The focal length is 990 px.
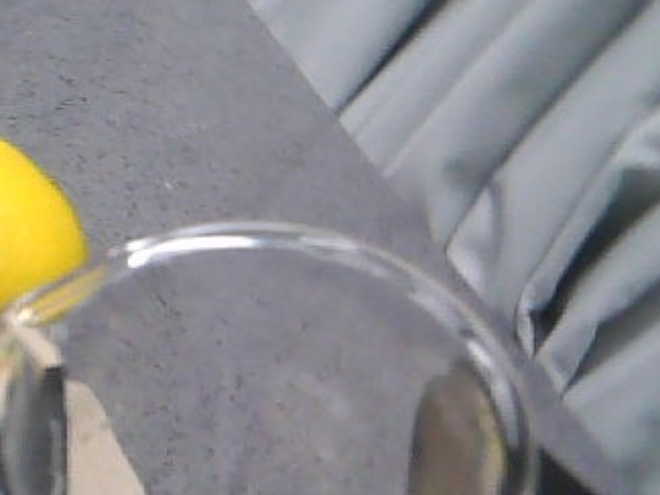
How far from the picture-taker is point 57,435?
10.4 centimetres

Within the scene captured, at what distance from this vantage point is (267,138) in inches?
23.14

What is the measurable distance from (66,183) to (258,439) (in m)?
0.35

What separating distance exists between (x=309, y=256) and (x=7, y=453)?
0.04 metres

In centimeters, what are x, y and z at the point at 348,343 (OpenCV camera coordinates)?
(0.2, 1.0, 10.8)

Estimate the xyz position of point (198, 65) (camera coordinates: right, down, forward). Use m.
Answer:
(-0.080, -0.110, 0.594)

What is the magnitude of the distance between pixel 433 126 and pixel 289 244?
0.52 metres

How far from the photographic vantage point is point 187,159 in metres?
0.52

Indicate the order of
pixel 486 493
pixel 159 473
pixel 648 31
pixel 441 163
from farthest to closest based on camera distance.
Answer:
pixel 441 163, pixel 648 31, pixel 159 473, pixel 486 493

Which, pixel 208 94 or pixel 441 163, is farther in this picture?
pixel 441 163

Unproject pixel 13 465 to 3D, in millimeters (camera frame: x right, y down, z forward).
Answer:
(-30, 20, 93)

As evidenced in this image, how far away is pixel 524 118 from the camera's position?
0.60m

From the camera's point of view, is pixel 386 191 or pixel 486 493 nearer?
pixel 486 493

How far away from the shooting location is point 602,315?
56.9cm

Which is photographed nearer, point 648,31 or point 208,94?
point 648,31

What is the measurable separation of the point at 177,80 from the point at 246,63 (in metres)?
0.08

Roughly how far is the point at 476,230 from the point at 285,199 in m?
0.14

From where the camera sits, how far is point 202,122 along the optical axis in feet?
1.82

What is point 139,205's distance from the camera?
0.47m

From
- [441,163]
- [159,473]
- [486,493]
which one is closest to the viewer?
[486,493]

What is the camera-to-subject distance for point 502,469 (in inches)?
3.71

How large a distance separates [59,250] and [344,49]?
1.302ft

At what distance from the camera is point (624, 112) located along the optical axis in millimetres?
540
